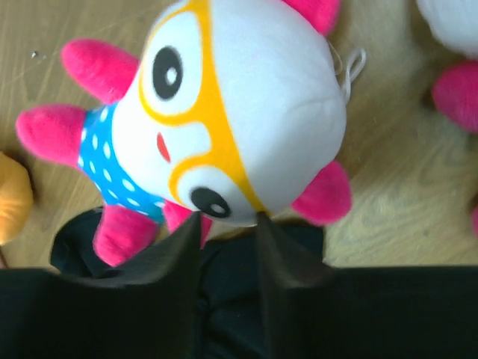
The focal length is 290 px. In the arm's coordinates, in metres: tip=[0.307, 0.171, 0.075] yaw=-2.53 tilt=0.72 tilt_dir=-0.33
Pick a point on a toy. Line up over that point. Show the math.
Toy: at (222, 127)
Spot straight below the gripper: (229, 219)
Error right in the picture ≈ 0.009 m, after correcting for the viewing angle (in raw pixels, the point is left of the landing spot)
Error up in the picture ≈ 0.050 m
Picture right, in the arm's axes = (cos(yaw), sin(yaw)) = (cos(-2.53), sin(-2.53)) = (-0.819, -0.574)
Picture up, in the arm's axes = (-sin(yaw), cos(yaw)) = (0.574, -0.819)
Move = error right × picture right + error up × picture up = 0.009 × (-0.819, -0.574) + 0.050 × (0.574, -0.819) = (0.021, -0.046) m
New position = tip + move = (0.307, 0.171) + (0.021, -0.046) = (0.328, 0.125) m
Distance to move = √(0.021² + (-0.046)²) = 0.051 m
Lined up already (within 0.02 m)? 0.051 ≥ 0.02, so no
